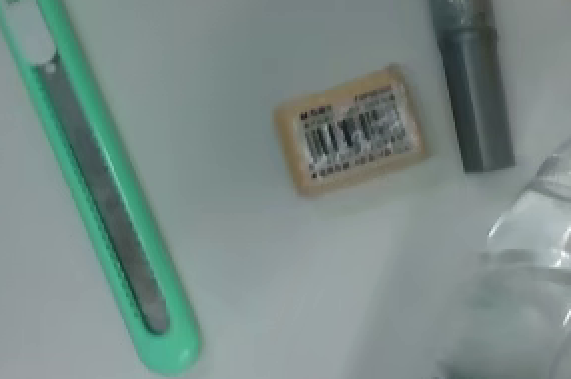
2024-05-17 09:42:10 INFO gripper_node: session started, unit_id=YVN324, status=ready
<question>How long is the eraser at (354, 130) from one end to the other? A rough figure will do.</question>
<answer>32 mm</answer>
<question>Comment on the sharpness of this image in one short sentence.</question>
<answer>The image is soft and somewhat blurry, so the small print can't be read clearly.</answer>
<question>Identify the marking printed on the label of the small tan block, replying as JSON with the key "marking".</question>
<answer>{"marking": "barcode"}</answer>
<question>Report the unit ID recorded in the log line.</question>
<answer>YVN324</answer>
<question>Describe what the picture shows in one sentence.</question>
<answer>A green utility knife, a small tan block with a printed label, a grey cylindrical object and part of a clear, shiny item rest on a pale surface.</answer>
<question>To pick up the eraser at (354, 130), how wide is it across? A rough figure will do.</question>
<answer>23 mm</answer>
